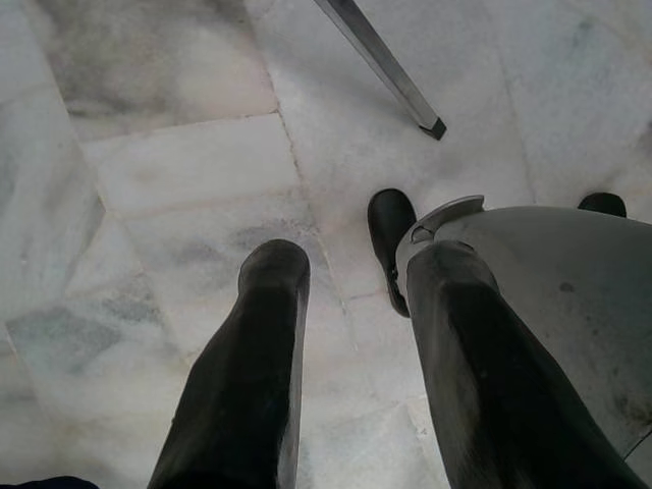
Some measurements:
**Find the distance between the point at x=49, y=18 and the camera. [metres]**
From the viewpoint of this photo, the point at x=49, y=18 is 0.537 m away.

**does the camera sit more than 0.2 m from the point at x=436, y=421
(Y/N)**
N.

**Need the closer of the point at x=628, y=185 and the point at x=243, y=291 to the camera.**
For the point at x=628, y=185 versus the point at x=243, y=291, closer to the camera is the point at x=243, y=291.

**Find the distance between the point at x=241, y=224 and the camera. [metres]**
The distance from the camera to the point at x=241, y=224 is 0.575 m.

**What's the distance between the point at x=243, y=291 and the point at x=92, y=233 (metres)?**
A string stretched from the point at x=243, y=291 to the point at x=92, y=233 would measure 0.599 m.

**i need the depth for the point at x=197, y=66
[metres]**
The image puts the point at x=197, y=66 at a depth of 0.541 m.

